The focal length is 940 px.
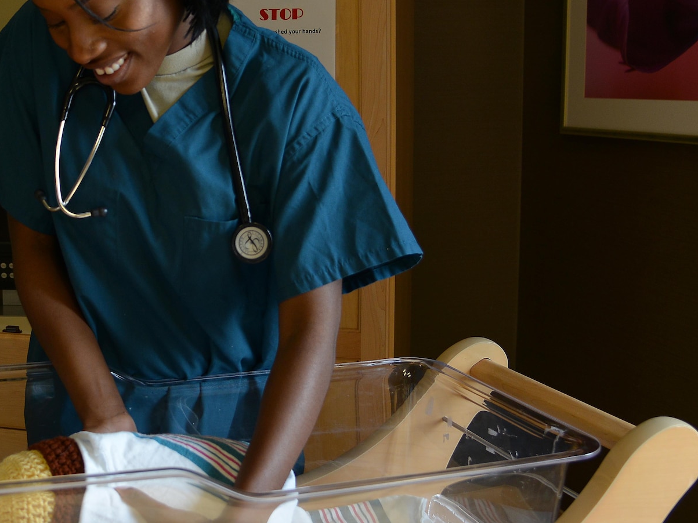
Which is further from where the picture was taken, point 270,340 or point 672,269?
point 672,269

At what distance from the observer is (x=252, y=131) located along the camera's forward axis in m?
1.02

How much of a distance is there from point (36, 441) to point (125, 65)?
1.28 feet

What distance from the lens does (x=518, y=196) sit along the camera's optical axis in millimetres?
2816

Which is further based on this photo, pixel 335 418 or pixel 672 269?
pixel 672 269

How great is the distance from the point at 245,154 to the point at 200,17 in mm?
155

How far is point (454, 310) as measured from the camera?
2.87 m

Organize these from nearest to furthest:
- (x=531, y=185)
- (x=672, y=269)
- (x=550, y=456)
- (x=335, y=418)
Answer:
1. (x=550, y=456)
2. (x=335, y=418)
3. (x=672, y=269)
4. (x=531, y=185)

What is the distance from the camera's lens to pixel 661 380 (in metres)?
2.28

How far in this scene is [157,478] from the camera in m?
0.66

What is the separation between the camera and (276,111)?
100 cm

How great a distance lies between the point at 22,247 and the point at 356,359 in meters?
1.11

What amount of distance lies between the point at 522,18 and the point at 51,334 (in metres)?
2.02

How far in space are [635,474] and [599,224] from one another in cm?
175

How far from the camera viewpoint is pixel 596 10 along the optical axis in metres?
2.40

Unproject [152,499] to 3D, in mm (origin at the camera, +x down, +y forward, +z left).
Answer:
(169, 666, 140)

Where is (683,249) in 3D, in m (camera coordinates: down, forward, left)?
(-0.03, 2.19, -0.76)

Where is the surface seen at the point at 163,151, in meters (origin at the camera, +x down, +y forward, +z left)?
(-0.12, 1.04, 0.21)

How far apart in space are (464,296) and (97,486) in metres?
2.27

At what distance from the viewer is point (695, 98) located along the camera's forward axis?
6.94ft

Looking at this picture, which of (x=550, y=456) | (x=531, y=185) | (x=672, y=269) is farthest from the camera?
(x=531, y=185)

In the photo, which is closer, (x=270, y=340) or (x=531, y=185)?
(x=270, y=340)

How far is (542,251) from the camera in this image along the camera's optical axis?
2.72 m
